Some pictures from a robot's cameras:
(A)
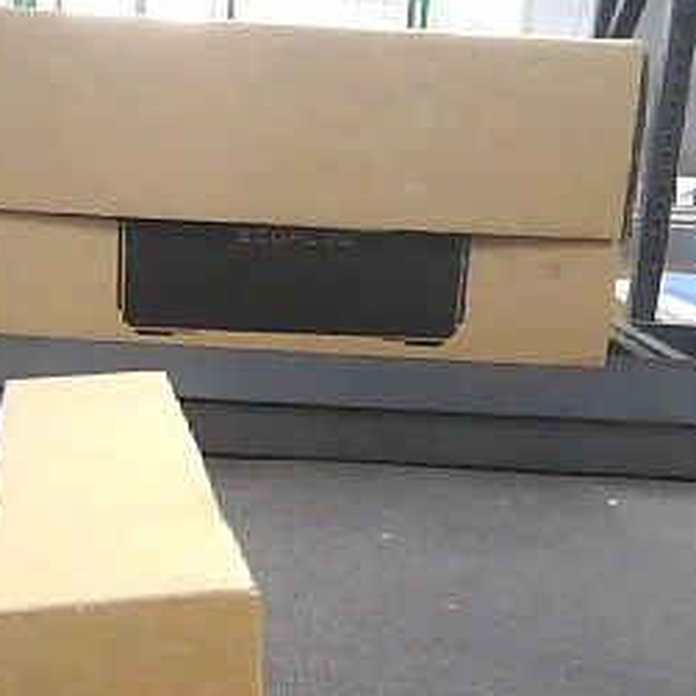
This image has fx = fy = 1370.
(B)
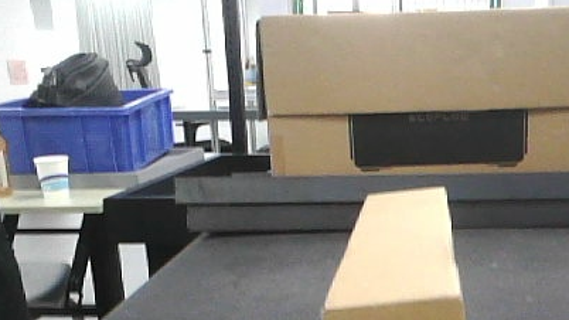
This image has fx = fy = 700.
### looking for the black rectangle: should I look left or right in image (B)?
Right

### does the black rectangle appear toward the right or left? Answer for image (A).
Left

